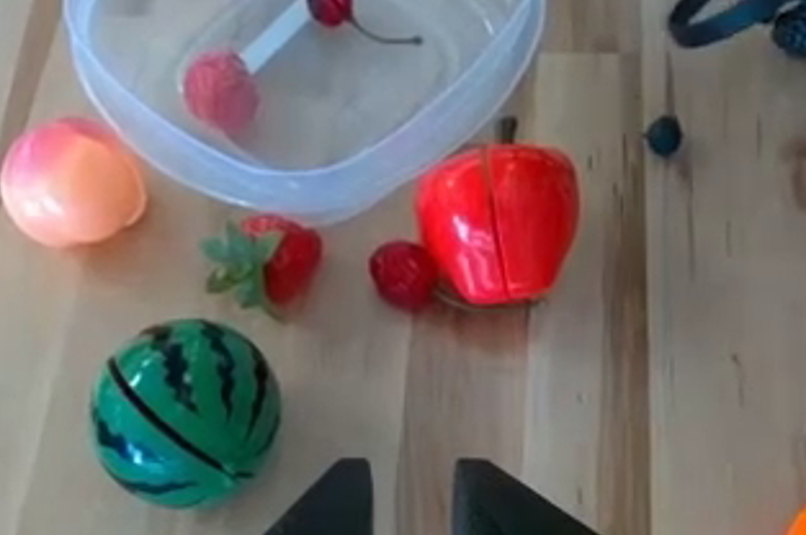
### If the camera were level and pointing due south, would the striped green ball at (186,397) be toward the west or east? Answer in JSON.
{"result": "east"}

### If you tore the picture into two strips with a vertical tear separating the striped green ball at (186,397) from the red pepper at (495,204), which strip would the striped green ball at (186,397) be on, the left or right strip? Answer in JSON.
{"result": "left"}

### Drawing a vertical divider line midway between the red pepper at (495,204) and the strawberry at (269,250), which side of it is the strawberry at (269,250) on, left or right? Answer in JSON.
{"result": "left"}

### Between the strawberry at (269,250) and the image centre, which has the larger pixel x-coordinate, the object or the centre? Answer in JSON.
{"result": "the centre"}

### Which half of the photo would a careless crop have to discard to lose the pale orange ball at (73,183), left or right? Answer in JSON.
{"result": "left"}

